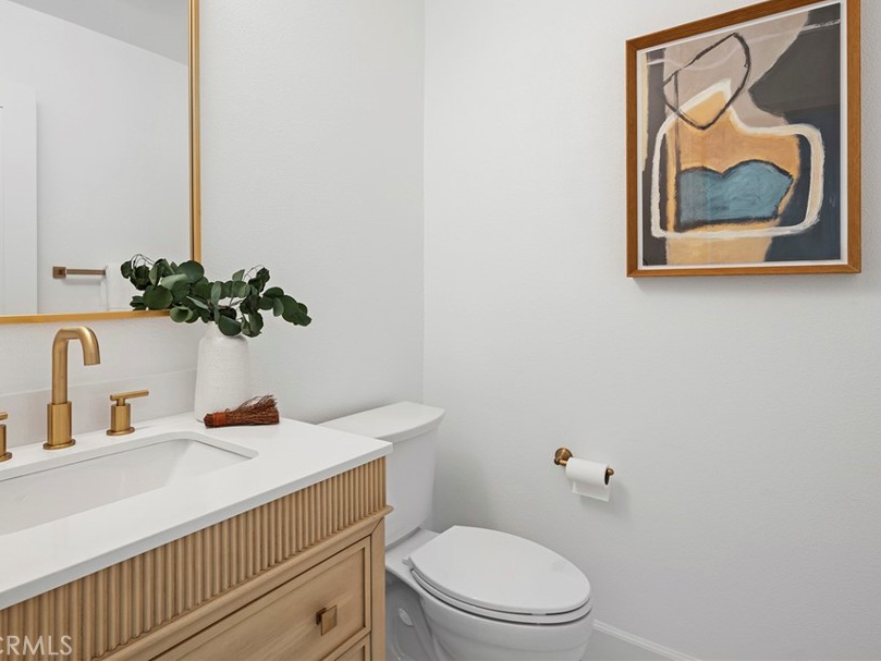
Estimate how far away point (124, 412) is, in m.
1.00
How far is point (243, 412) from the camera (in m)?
1.05
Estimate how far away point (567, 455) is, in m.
1.52
